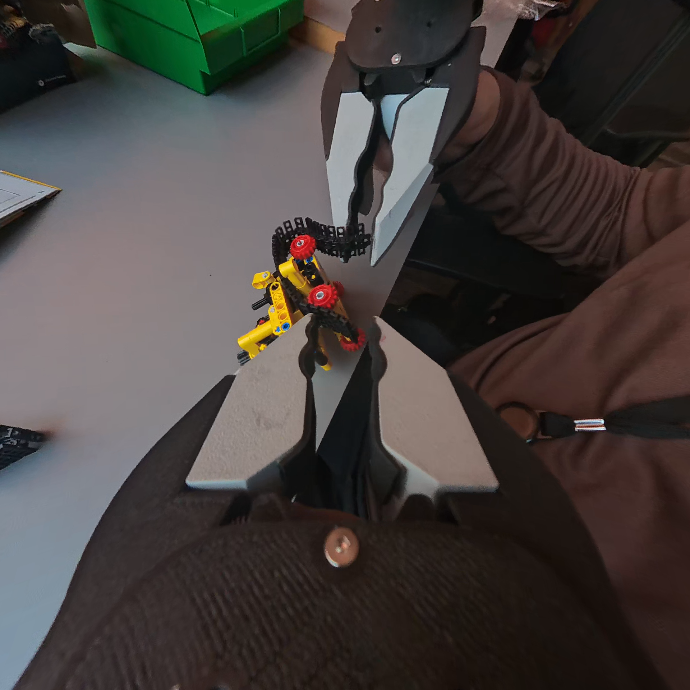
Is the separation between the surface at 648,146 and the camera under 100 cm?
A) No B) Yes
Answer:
B) Yes
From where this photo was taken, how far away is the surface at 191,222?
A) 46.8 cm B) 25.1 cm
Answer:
B) 25.1 cm
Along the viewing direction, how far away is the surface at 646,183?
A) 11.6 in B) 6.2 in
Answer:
A) 11.6 in
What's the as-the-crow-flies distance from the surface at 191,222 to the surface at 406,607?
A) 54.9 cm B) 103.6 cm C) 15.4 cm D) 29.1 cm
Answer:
D) 29.1 cm
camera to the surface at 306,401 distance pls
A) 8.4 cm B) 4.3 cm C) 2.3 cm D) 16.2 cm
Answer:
A) 8.4 cm
